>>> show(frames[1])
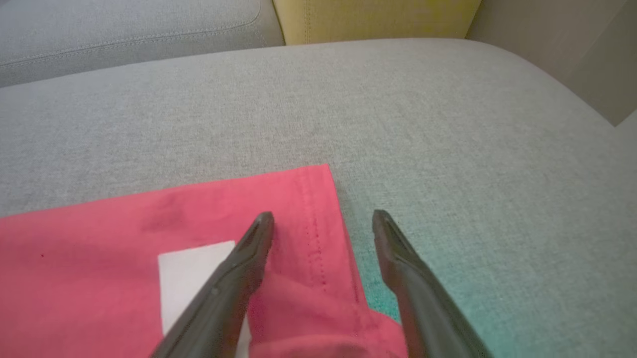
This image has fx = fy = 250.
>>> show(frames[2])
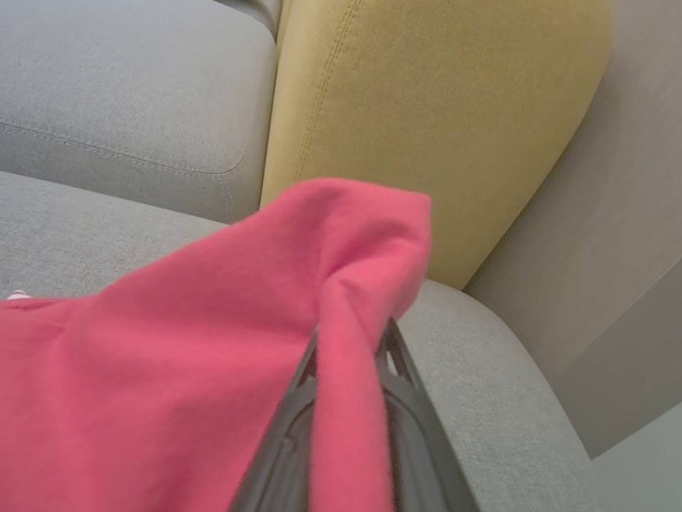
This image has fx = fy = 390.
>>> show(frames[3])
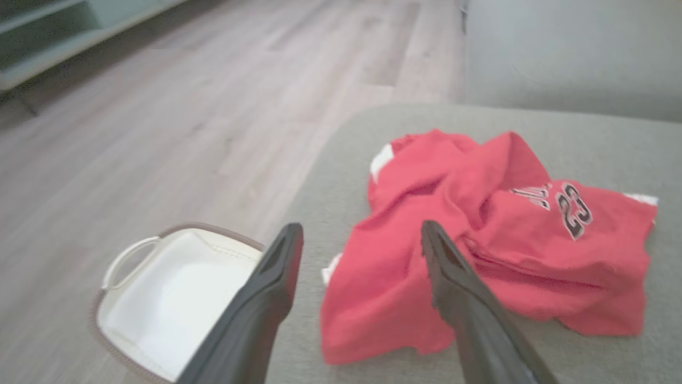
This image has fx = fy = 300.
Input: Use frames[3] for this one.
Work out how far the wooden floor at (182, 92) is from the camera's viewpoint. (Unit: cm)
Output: 134.3 centimetres
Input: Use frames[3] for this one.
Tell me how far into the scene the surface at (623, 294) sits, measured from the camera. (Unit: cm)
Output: 16.3 centimetres
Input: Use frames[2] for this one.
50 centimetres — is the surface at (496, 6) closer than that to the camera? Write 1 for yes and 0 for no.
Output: 1
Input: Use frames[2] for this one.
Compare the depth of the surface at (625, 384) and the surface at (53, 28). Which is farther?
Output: the surface at (53, 28)
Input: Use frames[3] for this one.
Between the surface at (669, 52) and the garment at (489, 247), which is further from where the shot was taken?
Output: the surface at (669, 52)
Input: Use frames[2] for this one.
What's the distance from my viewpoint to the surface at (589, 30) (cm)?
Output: 37.3 centimetres
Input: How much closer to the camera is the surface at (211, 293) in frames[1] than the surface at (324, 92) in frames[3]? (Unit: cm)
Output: 116.3 centimetres
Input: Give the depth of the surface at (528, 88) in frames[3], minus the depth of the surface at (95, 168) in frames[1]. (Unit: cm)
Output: 36.4 centimetres
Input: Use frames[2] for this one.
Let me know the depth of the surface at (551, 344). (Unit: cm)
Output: 42.0 centimetres
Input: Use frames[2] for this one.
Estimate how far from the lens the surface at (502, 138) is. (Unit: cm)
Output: 41.3 centimetres
